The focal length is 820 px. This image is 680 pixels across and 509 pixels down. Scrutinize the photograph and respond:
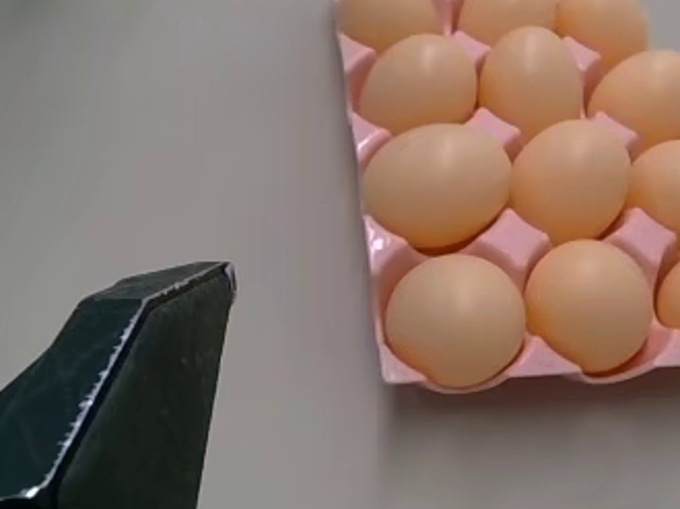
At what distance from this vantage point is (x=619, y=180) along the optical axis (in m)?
0.257

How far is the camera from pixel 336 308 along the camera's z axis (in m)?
0.271

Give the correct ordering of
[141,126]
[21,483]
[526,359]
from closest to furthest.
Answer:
[21,483], [526,359], [141,126]

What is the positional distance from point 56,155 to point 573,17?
0.207 metres

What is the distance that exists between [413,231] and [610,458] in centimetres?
9.1

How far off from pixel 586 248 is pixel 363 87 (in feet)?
0.344

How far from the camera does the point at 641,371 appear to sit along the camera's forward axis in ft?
0.771

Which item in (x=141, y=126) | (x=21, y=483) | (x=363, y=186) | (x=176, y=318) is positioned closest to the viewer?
(x=21, y=483)

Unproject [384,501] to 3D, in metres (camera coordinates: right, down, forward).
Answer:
(0.013, 0.069, 0.227)

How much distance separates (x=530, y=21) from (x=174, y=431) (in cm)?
27.3

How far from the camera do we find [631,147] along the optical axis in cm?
28.6

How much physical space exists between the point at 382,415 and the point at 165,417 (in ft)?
0.564

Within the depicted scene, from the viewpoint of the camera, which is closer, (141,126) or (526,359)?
(526,359)

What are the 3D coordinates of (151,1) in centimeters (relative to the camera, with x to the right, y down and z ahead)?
(-8.3, -11.3, 37.2)

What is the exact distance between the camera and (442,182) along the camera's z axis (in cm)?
25.0

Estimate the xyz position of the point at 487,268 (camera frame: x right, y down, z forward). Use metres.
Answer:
(0.043, 0.004, 0.234)

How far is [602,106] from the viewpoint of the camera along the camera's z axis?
0.301 metres

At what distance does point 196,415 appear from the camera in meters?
0.091

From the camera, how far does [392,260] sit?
0.248 meters

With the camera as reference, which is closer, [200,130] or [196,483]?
[196,483]

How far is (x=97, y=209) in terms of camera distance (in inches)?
11.51

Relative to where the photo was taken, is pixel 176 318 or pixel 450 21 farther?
pixel 450 21

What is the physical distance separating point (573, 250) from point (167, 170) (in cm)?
15.1
